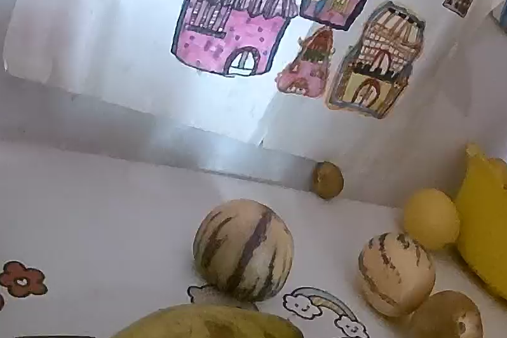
Question: The striped fruit at 241,242 — how wide is it in reality? [centimeters]
Answer: 5.0 cm

Question: Checking: how far is the striped fruit at 241,242 from my camera right now? [centimeters]
Answer: 22.6 cm

